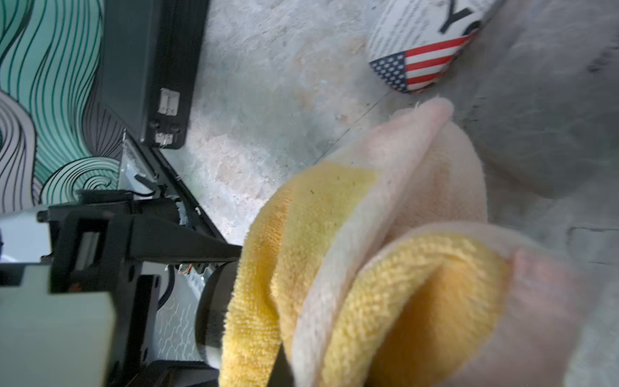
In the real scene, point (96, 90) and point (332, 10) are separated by 0.550 m, point to point.
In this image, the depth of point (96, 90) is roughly 0.509 m.
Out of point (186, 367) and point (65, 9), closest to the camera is point (186, 367).
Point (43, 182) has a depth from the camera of 0.534 m.
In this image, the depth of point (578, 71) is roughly 0.113 m.
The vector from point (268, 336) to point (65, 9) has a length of 0.637 m.
